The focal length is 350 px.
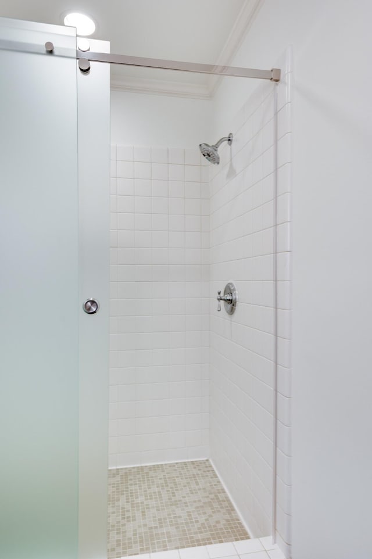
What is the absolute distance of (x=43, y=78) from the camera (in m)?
1.17

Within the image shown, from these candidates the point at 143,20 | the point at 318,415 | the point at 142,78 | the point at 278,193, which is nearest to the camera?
the point at 318,415

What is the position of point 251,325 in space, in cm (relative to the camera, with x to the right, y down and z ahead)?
(31, 22, 161)

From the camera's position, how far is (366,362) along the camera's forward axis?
2.93 ft

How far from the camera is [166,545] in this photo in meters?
1.52

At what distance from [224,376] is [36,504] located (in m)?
1.15

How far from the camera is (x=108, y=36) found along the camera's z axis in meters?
1.86

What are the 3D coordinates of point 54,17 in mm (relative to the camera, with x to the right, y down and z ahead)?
(-646, -1291, 1706)

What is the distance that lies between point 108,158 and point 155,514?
1682 mm

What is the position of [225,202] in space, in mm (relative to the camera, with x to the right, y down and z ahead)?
(230, -452, 2031)

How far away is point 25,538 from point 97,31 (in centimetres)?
226

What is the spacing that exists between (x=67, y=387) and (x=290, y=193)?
105 cm

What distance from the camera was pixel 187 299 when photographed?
91.5 inches

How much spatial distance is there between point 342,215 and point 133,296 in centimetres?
151

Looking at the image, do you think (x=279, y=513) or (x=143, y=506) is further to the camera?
(x=143, y=506)

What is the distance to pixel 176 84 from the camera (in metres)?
2.26

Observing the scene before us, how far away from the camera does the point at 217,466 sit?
2.13 meters

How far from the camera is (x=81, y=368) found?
47.2 inches

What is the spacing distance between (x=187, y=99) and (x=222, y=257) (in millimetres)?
1116

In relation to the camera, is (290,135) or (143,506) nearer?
(290,135)

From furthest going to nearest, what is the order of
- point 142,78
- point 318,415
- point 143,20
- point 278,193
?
point 142,78
point 143,20
point 278,193
point 318,415

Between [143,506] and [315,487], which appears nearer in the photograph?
[315,487]

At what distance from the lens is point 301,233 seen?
1.20 m
